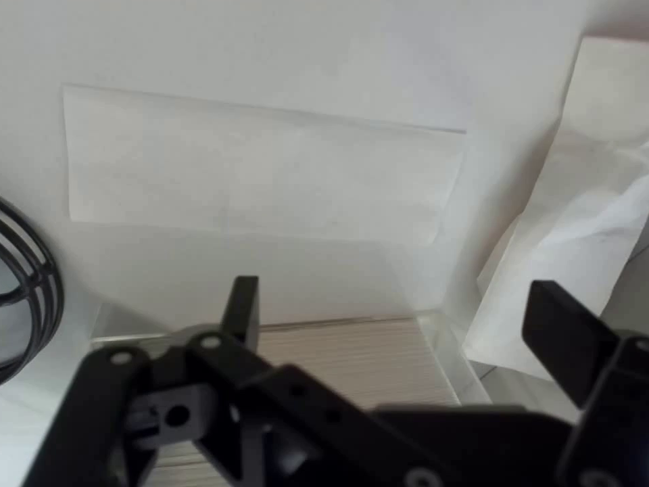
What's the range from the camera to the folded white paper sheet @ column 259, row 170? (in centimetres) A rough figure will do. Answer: The camera is 30 cm from the folded white paper sheet @ column 259, row 170.
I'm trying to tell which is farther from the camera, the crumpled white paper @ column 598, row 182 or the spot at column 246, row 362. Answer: the crumpled white paper @ column 598, row 182
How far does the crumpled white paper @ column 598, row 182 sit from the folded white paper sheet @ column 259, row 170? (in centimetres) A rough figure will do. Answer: Looks like 21 cm.
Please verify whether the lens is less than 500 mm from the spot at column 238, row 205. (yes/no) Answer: Yes.
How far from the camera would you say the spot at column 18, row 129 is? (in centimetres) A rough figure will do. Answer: 26 cm, roughly.
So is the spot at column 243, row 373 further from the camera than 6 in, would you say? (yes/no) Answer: No.
